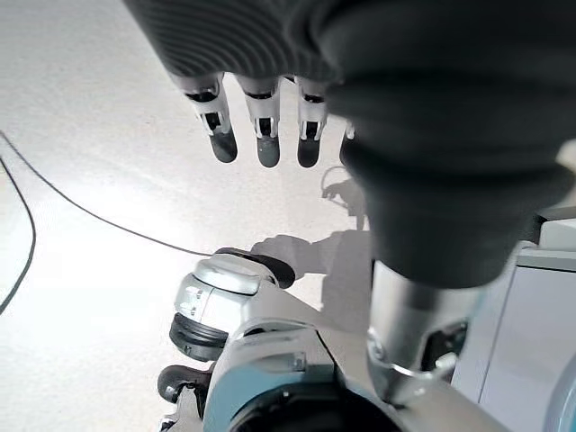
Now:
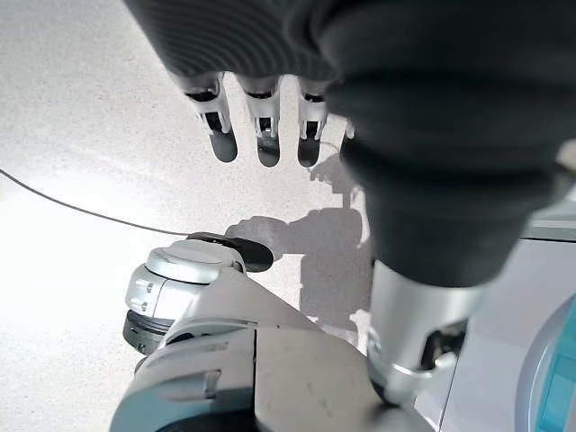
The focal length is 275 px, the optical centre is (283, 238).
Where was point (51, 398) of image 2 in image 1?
[78, 399]
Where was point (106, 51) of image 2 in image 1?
[157, 82]
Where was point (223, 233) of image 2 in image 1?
[249, 250]
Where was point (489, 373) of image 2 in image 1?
[513, 408]
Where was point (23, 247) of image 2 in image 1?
[69, 253]
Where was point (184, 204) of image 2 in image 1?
[214, 221]
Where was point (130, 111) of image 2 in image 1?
[173, 135]
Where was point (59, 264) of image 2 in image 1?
[99, 271]
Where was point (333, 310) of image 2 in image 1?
[352, 332]
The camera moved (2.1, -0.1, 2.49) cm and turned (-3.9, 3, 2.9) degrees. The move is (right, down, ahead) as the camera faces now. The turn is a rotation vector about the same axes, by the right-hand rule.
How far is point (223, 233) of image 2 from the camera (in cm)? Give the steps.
Match in image 1: (249, 250)
Lens distortion: small
Without the rotation = (249, 250) rotated by (3.9, -3, -2.9) degrees = (234, 233)
Disparity in x = 234 - 223 = 11 px
Pixels from centre = 234 - 283 = -49 px
Depth = (focal length · move right - pixels from centre · move ahead) / disparity = (275 · 2.1 - (-49) · 2.49) / 11 = (577.5 - (-122.01)) / 11 = 699.51 / 11 = 63.6 cm
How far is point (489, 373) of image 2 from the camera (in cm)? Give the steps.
Match in image 1: (513, 408)
Lens distortion: small
Without the rotation = (513, 408) rotated by (3.9, -3, -2.9) degrees = (489, 367)
Disparity in y = 367 - 373 = -6 px, too small to triangulate
Depth ≈ 51.3 cm
